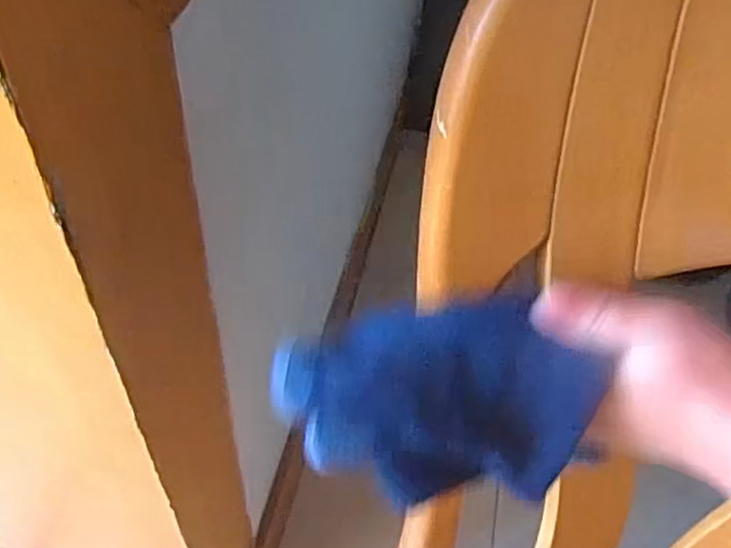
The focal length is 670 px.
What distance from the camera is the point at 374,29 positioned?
140.2 cm

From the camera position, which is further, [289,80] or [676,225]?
[289,80]

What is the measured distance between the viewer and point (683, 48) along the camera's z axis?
0.249 m

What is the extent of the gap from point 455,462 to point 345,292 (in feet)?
3.166

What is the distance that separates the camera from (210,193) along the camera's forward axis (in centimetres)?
124.2

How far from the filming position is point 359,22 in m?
1.393

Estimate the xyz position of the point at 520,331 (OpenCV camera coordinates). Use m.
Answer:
(0.067, 0.025, 0.289)

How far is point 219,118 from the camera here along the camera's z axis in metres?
1.342

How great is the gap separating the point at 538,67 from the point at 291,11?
1197 millimetres

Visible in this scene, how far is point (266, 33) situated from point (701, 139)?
3.983ft

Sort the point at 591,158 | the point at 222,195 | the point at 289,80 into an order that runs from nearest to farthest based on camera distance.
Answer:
the point at 591,158
the point at 222,195
the point at 289,80

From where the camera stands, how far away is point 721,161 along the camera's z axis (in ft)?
0.914

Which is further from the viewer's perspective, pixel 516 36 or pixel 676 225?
pixel 676 225

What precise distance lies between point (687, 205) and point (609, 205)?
38 mm

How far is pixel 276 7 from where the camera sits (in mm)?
1323

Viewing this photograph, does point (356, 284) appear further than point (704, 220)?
Yes

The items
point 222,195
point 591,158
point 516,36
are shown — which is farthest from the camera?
point 222,195

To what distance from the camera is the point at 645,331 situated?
0.292 metres

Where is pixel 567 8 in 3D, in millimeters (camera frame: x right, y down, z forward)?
(68, -90, 228)

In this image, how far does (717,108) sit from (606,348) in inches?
4.18

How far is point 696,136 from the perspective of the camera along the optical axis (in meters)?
0.270

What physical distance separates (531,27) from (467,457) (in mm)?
180

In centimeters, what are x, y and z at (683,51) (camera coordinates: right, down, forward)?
(11.8, -8.2, 25.0)
